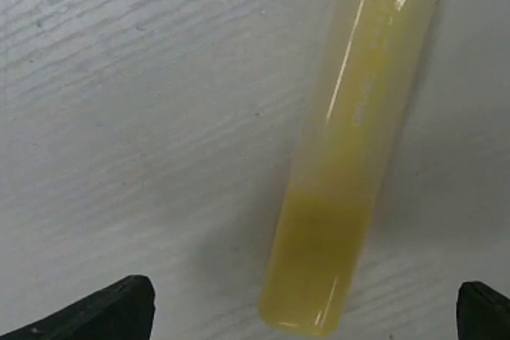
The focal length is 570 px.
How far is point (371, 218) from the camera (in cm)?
16.5
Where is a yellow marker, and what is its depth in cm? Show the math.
Location: (358, 115)
Endpoints: (313, 95), (403, 119)
Size in pixels = √((403 − 313)² + (119 − 95)²) = 93 px
Actual size ≈ 2.4 cm
Depth = focal length × actual size ÷ size in pixels = 570 × 2.4 ÷ 93 = 14.7 cm
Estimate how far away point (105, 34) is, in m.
0.15
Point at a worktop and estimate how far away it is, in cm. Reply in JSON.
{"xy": [38, 42], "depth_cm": 14.7}
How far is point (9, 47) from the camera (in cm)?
14.8
